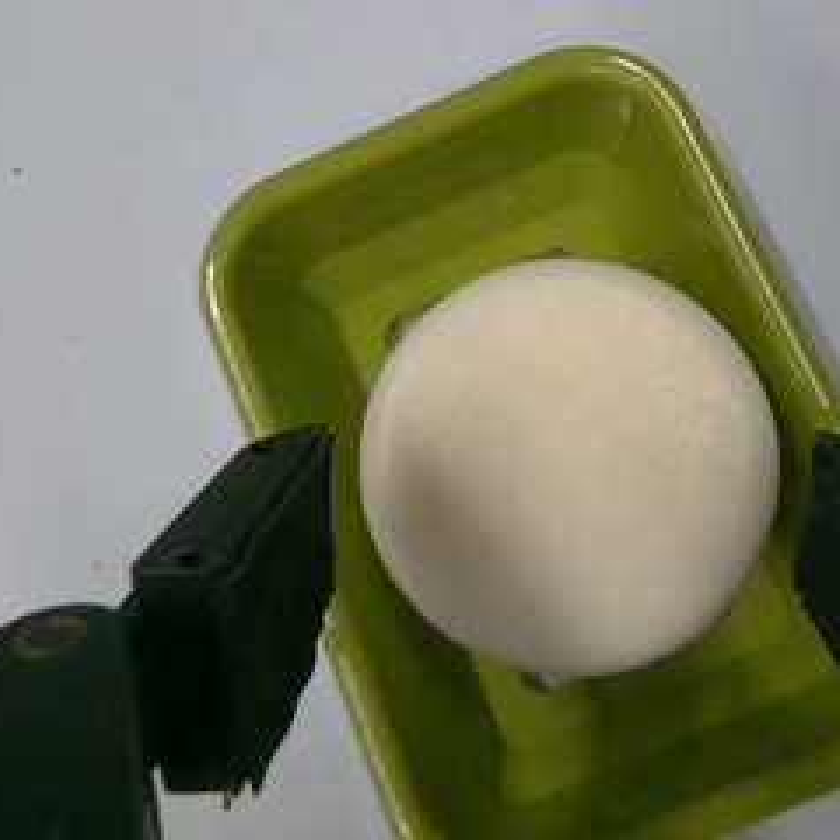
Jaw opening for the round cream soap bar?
~6.1cm.

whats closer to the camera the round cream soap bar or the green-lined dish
The round cream soap bar.

